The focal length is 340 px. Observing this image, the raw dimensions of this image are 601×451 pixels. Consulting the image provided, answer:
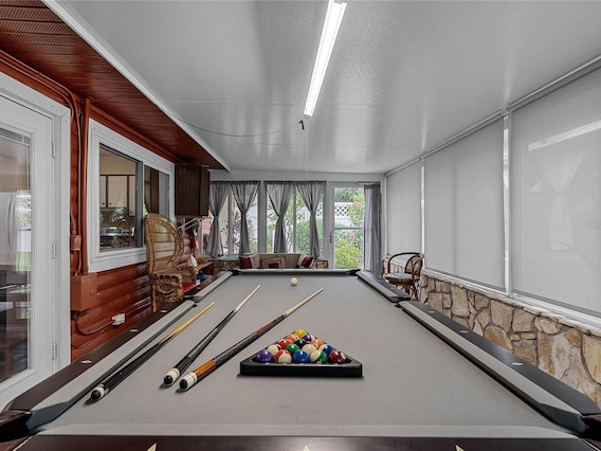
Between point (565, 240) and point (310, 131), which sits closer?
point (565, 240)

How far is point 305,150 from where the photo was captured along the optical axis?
515 centimetres

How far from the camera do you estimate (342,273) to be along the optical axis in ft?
11.4

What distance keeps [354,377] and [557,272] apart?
2.58 meters

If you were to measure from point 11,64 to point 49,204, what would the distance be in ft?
3.16

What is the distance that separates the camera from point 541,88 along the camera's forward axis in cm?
289

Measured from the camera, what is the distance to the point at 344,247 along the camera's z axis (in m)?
7.51

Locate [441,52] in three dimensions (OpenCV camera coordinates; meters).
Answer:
(0.91, -1.12, 2.24)

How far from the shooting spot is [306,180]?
7.22 meters

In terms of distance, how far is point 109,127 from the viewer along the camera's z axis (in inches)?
129

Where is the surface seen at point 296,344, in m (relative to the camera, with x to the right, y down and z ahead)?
(-0.02, 0.45, 1.29)

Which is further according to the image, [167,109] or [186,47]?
[167,109]

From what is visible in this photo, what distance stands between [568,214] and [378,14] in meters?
2.16

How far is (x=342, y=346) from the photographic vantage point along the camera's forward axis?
1417mm

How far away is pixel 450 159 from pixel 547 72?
220 cm

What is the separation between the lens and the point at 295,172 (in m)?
7.12

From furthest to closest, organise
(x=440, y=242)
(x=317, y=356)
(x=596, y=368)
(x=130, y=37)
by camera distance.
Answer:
(x=440, y=242) > (x=596, y=368) > (x=130, y=37) > (x=317, y=356)

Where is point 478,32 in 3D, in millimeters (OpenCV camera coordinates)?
(1032, -1121, 2008)

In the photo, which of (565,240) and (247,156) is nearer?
(565,240)

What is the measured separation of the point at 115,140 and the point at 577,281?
13.9 feet

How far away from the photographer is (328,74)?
253cm

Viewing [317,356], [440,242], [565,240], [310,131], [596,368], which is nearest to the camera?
[317,356]

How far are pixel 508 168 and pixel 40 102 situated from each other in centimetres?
407
